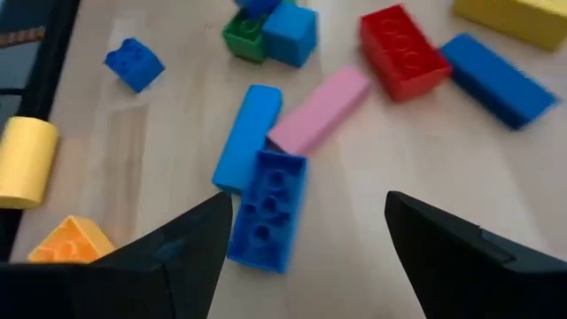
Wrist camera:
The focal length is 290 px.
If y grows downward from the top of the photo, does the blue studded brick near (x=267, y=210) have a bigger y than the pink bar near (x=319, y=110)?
yes
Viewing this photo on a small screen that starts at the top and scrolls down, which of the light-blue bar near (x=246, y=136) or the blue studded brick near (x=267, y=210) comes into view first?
the light-blue bar
